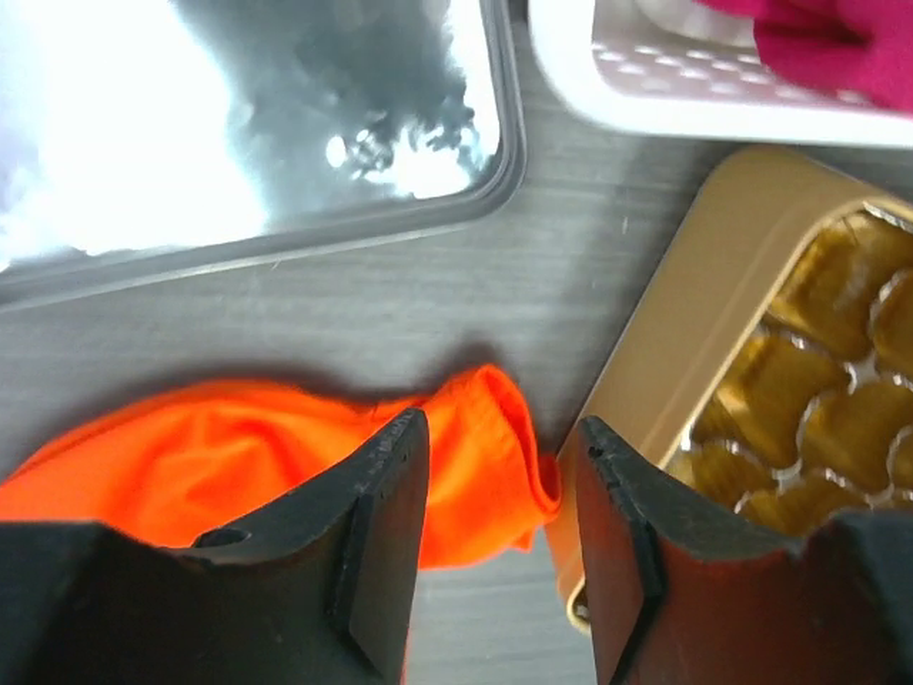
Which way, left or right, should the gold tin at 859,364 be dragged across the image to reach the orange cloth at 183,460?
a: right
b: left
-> b
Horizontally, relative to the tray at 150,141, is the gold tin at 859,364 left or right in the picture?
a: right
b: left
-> a
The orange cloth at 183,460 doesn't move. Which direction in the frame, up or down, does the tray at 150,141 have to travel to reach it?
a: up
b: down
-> b
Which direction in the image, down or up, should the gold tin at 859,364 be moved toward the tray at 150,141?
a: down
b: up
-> b
